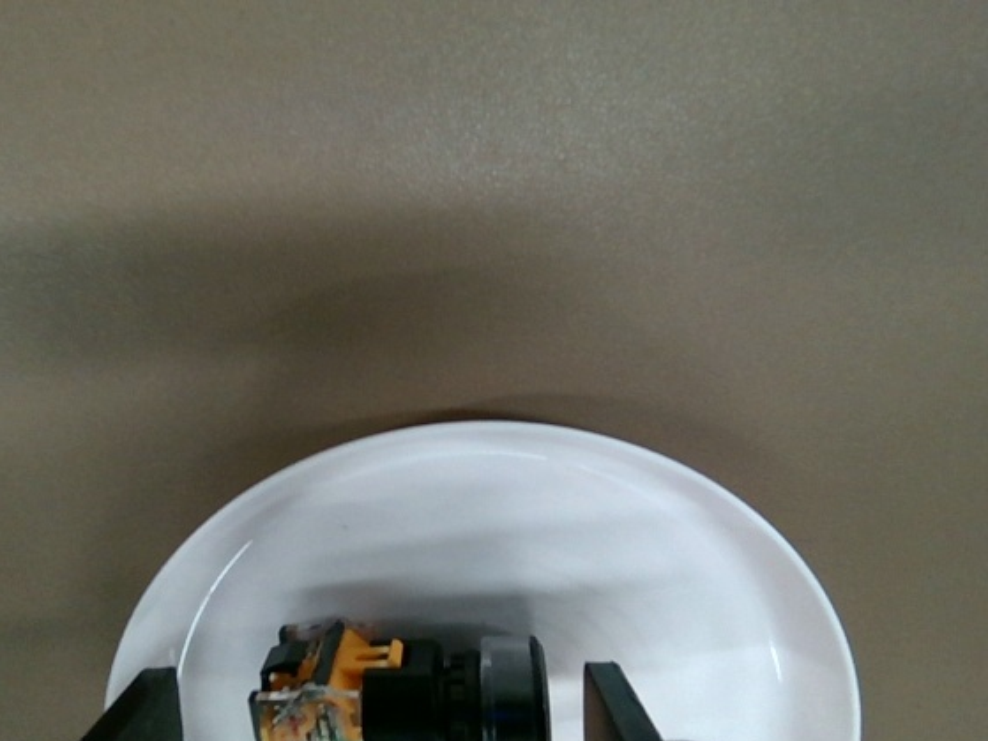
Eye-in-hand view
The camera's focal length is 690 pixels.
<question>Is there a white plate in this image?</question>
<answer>Yep</answer>
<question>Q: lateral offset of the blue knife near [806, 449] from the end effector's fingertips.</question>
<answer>Not in the image</answer>
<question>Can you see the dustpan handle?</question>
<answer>Nope</answer>
